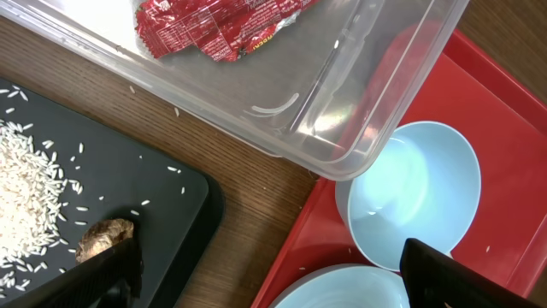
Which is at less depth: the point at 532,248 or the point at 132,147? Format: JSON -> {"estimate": "point at 132,147"}
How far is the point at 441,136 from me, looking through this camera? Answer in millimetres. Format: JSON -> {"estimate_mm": 221}
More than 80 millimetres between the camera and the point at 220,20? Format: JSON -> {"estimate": true}
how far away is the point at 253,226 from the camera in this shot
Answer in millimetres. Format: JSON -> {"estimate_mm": 235}
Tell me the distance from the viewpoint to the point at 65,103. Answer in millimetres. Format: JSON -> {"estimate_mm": 187}
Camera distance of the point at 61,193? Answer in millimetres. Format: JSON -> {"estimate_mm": 195}
